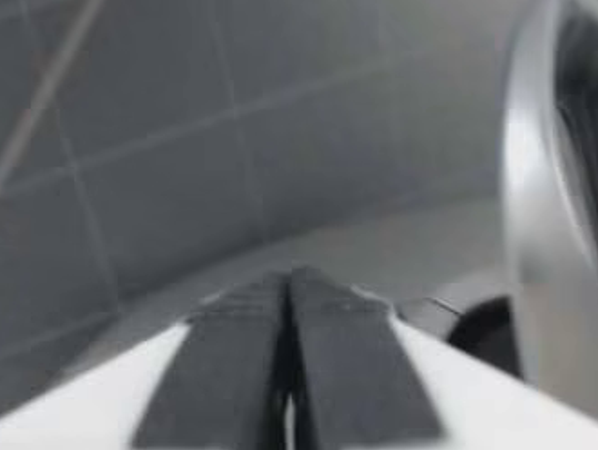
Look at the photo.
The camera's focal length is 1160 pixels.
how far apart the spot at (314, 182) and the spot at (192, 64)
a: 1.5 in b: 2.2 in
b: 2.2 in
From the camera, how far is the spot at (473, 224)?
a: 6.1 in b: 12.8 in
b: 12.8 in
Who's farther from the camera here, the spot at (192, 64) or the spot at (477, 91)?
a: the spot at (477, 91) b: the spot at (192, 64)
a: the spot at (477, 91)
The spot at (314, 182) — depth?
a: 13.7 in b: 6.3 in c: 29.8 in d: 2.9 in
a: 13.7 in
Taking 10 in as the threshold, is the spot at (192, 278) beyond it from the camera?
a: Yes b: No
a: Yes
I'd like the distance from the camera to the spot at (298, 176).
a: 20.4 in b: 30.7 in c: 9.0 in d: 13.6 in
d: 13.6 in
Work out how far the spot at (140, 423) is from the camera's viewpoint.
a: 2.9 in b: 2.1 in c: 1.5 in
a: 2.9 in
